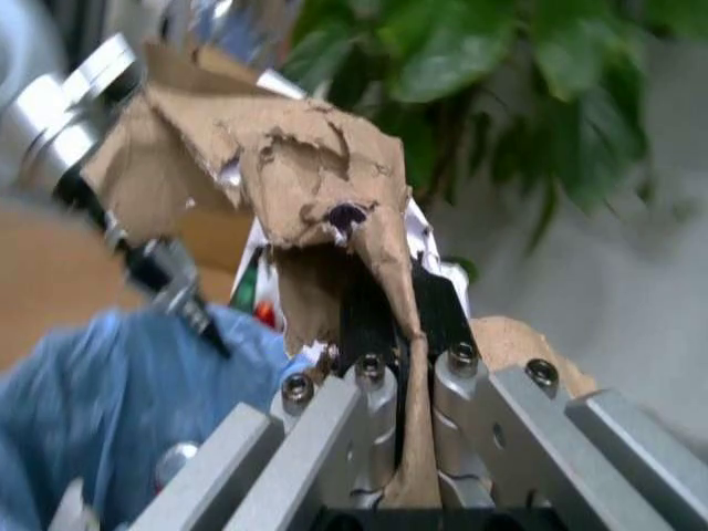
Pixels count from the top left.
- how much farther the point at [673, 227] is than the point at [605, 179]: 17.4 cm
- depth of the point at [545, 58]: 50.5 cm
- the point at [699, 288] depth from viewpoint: 69.3 cm
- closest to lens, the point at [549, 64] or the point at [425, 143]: the point at [549, 64]
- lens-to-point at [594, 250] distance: 86.5 cm
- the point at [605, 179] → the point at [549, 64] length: 18.4 cm
